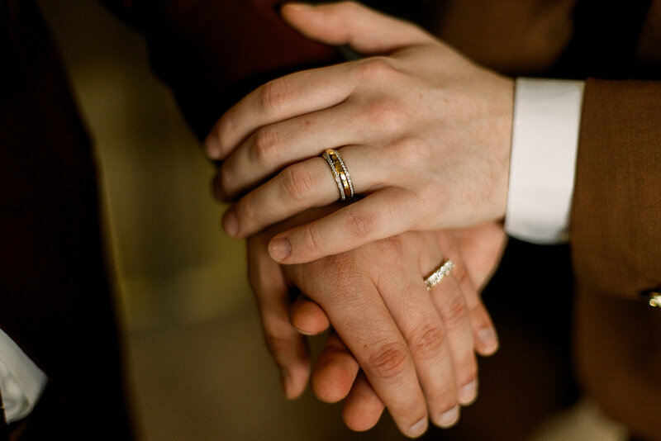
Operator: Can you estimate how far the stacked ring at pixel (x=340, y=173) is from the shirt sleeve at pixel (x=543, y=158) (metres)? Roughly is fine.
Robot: I get 0.09 m.
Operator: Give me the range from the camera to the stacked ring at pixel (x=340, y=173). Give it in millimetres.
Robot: I'd estimate 263 mm.
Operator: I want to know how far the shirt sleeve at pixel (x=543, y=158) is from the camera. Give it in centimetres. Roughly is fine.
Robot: Approximately 29 cm.
